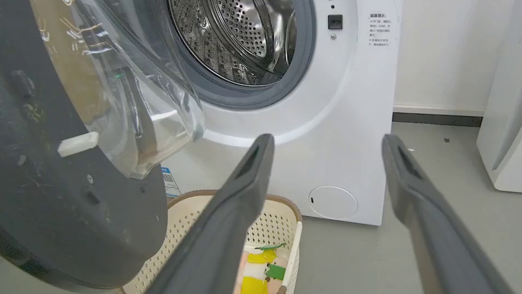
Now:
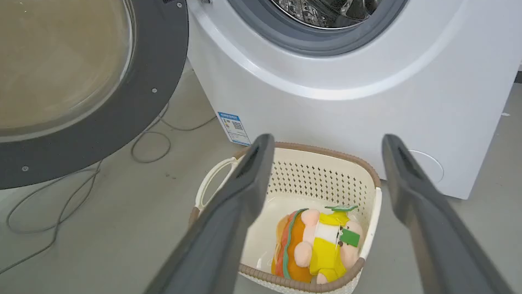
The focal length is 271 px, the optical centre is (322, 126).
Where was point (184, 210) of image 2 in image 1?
hidden
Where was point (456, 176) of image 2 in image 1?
[368, 206]
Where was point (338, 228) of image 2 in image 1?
[265, 265]
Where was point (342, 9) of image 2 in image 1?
[270, 66]
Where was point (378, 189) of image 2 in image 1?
[299, 223]
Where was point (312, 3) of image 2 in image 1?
[242, 61]
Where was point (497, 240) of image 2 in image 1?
[408, 258]
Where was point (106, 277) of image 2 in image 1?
out of view
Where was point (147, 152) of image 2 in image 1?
hidden
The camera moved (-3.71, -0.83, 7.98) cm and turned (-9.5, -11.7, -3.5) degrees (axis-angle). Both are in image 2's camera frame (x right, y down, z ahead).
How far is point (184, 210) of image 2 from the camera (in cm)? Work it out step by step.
Same point in image 1: hidden, so can't triangulate
Estimated depth ≈ 65.1 cm
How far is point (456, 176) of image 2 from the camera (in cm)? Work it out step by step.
Same point in image 1: (368, 206)
Lens distortion: small
Corrected for the turn = (368, 206) rotated by (9.5, 11.7, 3.5) degrees = (421, 166)
Disparity in x = 421 - 456 = -35 px
Pixels from centre = 421 - 322 = 99 px
Depth = (focal length * move right - pixels from centre * move ahead) / disparity = (271 * (-3.71) - 99 * 7.98) / (-35) = (-1005.41 - 790.02) / (-35) = -1795.43 / (-35) = 51.3 cm
